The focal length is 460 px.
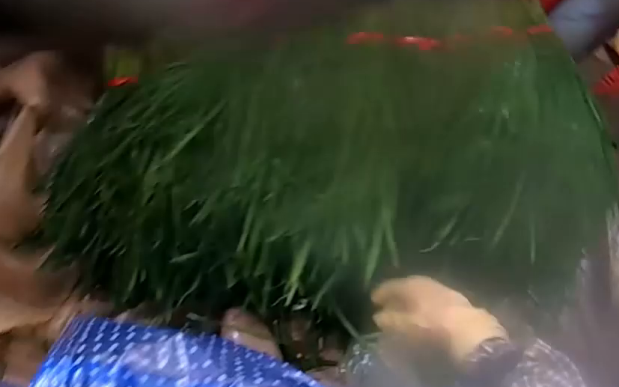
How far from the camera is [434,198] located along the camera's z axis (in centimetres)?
66.4

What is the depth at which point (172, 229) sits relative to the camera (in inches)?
25.57

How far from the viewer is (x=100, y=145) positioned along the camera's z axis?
0.715m

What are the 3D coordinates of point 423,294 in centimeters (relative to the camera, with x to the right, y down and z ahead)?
(12.8, 10.5, 48.4)

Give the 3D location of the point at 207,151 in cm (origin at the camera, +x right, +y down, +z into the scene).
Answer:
(-14.9, -6.3, 66.8)

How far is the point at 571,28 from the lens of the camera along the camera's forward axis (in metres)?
0.709

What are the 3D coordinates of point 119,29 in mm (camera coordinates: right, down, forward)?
(-328, -311, 752)

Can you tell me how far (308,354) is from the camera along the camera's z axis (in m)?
0.779

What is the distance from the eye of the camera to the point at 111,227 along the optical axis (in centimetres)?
64.9

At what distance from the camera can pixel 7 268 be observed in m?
0.591

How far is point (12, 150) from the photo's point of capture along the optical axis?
0.589m

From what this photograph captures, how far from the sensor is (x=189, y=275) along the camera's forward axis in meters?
0.648
